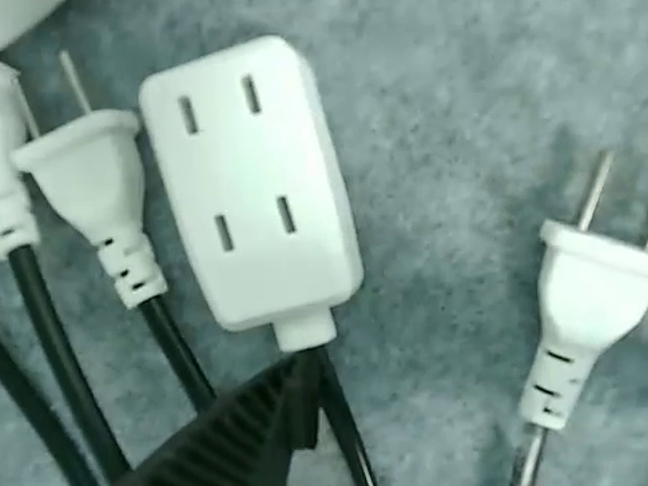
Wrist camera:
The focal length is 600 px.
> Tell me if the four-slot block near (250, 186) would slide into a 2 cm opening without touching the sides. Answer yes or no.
no
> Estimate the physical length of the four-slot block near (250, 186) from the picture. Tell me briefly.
Around 5.7 cm, longest side.
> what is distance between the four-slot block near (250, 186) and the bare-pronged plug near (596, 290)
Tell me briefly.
Just about 6.5 cm.
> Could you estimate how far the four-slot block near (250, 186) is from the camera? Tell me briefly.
Looks like 10.6 cm.
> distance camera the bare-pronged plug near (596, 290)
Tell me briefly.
It's roughly 10.9 cm from the lens.
